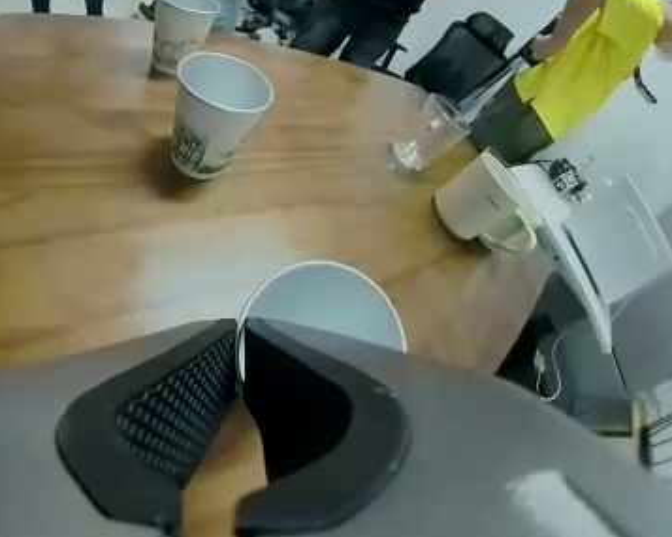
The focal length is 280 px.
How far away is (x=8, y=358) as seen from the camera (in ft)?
0.306

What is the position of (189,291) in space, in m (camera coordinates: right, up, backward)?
(-0.095, -0.019, -0.175)

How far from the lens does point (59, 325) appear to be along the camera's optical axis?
0.117m

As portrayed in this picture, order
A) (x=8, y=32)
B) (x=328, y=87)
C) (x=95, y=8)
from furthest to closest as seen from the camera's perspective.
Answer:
1. (x=95, y=8)
2. (x=328, y=87)
3. (x=8, y=32)

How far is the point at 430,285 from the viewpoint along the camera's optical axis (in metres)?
0.336

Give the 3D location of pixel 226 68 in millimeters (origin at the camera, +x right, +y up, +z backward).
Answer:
(-76, 151, -169)

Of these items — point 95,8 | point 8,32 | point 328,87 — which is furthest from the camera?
point 95,8

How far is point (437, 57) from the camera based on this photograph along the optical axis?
1.534m

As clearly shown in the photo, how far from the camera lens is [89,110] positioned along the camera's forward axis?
0.155 meters

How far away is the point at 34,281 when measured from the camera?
0.111 metres

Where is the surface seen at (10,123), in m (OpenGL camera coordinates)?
(-0.252, 0.098, -0.106)

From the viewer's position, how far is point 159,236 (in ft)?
0.565

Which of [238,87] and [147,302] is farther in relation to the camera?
[238,87]

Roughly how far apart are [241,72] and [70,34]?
0.253 m

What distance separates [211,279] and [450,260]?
1.002 ft

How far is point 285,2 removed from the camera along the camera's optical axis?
1254mm

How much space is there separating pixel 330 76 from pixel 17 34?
48.9 cm

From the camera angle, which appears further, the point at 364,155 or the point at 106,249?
the point at 364,155

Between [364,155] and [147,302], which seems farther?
[364,155]

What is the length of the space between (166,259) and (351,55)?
119.2 centimetres

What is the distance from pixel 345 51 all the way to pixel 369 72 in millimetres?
624

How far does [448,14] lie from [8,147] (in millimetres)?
2432

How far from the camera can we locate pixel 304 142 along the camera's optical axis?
12.15 inches
